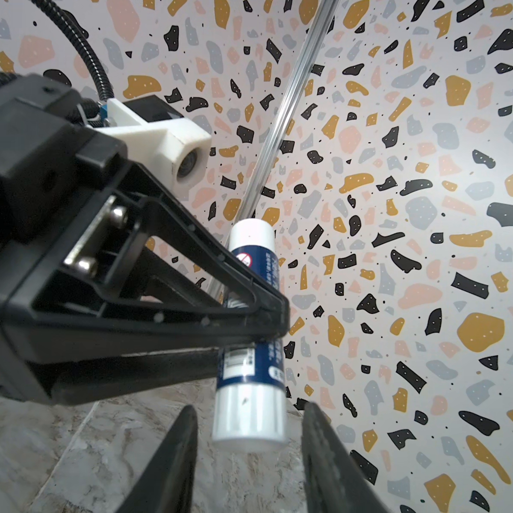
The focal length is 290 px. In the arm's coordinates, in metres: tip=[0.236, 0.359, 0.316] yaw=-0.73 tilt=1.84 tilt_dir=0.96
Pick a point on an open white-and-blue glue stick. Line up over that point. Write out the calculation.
Open white-and-blue glue stick: pixel (252, 400)
Spot straight below the gripper: (247, 418)
Offset right in the picture: about -0.001 m
Offset up in the picture: about -0.001 m
Picture right, in the arm's axes = (cos(yaw), sin(yaw)) = (cos(-0.73), sin(-0.73)) = (0.745, -0.667)
Picture up, in the arm's axes = (-sin(yaw), cos(yaw)) = (0.667, 0.745)
Move = offset right * picture right + offset up * picture up = -0.001 * (0.745, -0.667) + (-0.001) * (0.667, 0.745) = (-0.001, 0.000) m
New position = tip + move = (0.236, 0.359) + (-0.001, 0.000) = (0.235, 0.359) m
Length of the move = sqrt((-0.001)^2 + 0.000^2) = 0.001 m
Already lined up (within 0.02 m)? 0.001 < 0.02, so yes
